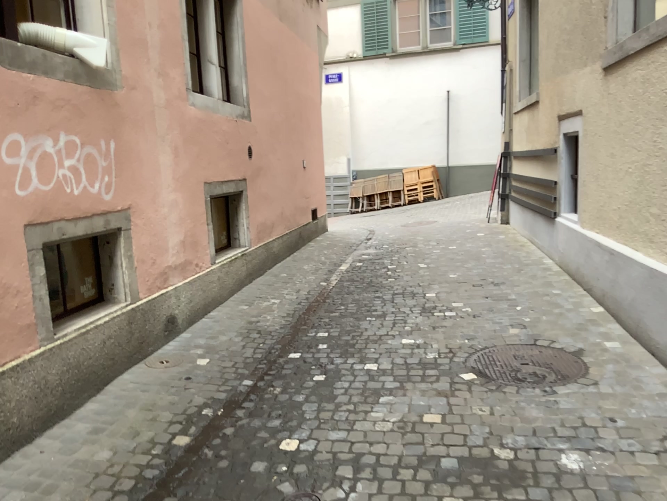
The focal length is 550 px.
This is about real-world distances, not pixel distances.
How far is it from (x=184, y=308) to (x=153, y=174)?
1.21m

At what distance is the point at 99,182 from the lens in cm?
352

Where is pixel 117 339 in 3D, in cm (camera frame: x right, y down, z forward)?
(-141, 59, 370)

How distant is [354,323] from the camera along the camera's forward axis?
4637mm

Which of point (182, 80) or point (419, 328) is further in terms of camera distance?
point (182, 80)

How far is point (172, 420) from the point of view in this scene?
3113mm

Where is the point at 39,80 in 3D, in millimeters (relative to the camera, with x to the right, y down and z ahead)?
(-1585, -931, 3029)

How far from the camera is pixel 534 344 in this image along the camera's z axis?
3873mm

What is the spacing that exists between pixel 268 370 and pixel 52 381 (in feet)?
4.39

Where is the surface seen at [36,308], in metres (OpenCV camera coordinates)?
(-1.55, 0.30, 2.94)

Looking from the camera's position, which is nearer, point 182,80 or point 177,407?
point 177,407

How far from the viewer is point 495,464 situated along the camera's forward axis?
248cm

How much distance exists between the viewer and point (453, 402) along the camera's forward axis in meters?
3.11

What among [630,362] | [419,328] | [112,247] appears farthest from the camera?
[419,328]

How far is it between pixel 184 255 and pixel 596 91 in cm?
389

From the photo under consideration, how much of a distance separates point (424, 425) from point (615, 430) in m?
0.91

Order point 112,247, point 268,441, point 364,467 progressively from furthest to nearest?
point 112,247 > point 268,441 > point 364,467

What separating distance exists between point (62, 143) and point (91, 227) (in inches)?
20.7

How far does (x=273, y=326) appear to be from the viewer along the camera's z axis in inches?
186

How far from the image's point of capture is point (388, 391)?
3312mm

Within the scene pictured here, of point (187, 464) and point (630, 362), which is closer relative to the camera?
point (187, 464)

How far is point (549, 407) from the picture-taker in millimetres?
2961

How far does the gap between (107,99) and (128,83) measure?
0.37 metres
